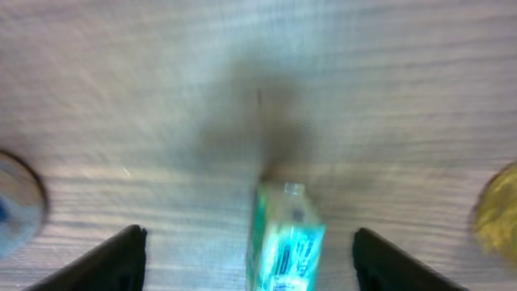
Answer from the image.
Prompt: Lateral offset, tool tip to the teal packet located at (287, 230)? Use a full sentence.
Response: To line the gripper up with the teal packet located at (287, 230), it needs to move 13 mm to the right.

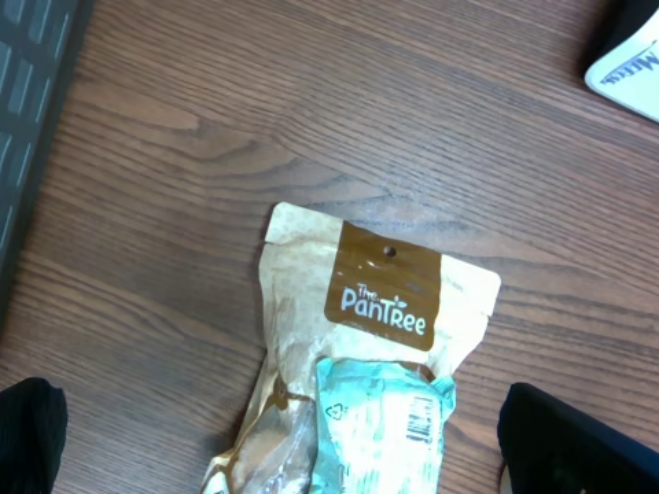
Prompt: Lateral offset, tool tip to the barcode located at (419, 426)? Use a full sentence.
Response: To line the gripper up with the barcode located at (419, 426), it needs to move 78 mm to the right.

